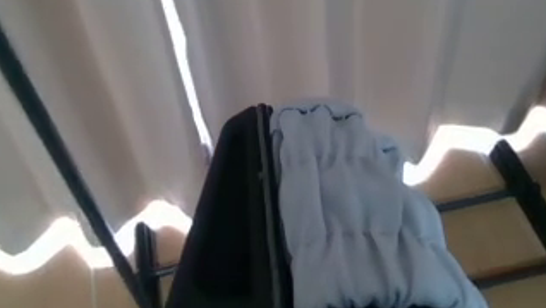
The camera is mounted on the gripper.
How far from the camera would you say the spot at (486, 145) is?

roughly 116.8 cm

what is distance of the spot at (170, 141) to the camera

roughly 94.1 cm

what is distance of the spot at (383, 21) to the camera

roughly 87.2 cm

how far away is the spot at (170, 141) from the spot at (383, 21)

roughly 39.3 cm

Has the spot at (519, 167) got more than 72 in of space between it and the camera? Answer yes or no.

no

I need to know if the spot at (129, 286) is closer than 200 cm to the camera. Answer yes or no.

yes

